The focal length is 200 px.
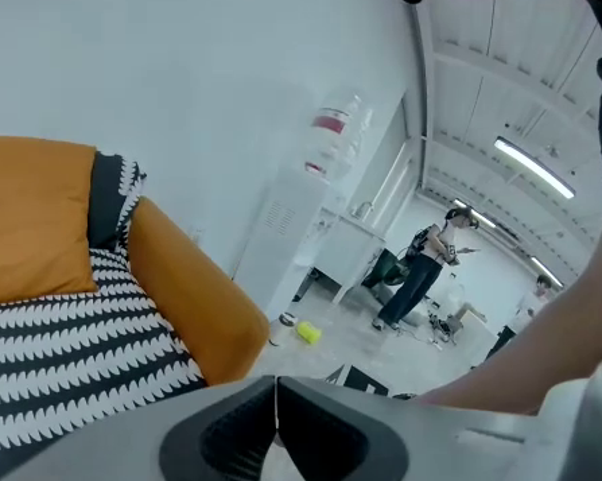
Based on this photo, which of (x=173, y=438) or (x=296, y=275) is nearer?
(x=173, y=438)

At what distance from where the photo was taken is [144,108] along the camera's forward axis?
19.77 inches

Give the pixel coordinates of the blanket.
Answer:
(19,355)

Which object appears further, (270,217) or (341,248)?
(341,248)

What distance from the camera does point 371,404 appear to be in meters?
0.07

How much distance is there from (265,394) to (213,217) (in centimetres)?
95.3

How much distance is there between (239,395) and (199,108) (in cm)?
88.1

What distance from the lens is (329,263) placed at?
1.91 meters

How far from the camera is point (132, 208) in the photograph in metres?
0.53

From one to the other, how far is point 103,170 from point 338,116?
948 mm

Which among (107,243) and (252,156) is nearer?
(107,243)

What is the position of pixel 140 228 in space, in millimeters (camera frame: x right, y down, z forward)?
(-462, -53, 497)

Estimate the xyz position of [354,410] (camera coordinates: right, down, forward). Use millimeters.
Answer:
(23, 63, 61)

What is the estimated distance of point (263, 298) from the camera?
992 millimetres

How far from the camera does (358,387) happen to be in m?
0.17

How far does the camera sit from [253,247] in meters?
1.02

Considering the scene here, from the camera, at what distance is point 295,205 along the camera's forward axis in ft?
3.07

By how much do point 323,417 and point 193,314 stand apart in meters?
0.36
